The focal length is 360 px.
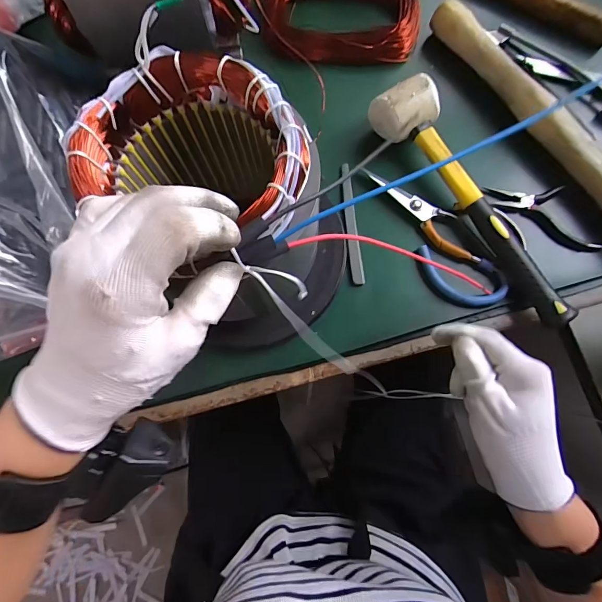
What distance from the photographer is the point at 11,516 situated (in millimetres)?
181

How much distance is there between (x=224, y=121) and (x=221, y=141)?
0.045 feet

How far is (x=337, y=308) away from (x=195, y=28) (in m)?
0.27

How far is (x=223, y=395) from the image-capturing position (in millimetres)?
352

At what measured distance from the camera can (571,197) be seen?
1.227ft

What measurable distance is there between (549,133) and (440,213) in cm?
13.1

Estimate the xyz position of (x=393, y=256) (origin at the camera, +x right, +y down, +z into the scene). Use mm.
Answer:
(93, -45, 366)

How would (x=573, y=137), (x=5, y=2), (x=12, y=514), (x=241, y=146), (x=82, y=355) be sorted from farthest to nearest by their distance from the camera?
1. (x=5, y=2)
2. (x=573, y=137)
3. (x=241, y=146)
4. (x=12, y=514)
5. (x=82, y=355)

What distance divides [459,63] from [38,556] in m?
0.58

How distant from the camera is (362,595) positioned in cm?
23.9

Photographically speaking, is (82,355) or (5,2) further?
(5,2)

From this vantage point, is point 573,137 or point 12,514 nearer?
point 12,514

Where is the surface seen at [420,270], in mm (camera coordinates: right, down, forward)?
(119, -30, 363)

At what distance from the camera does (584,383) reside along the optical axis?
53.1 cm

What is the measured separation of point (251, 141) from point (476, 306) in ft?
0.83

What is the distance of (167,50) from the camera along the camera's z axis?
22.4 centimetres

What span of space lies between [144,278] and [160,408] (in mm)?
243

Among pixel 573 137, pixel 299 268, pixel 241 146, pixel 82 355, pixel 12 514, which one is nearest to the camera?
pixel 82 355

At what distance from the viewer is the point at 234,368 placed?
13.94 inches

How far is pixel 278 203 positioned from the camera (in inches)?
7.87

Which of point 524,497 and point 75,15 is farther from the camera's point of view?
point 75,15

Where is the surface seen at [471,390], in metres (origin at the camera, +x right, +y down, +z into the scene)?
(0.123, 0.065, 0.263)

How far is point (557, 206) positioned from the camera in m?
0.38
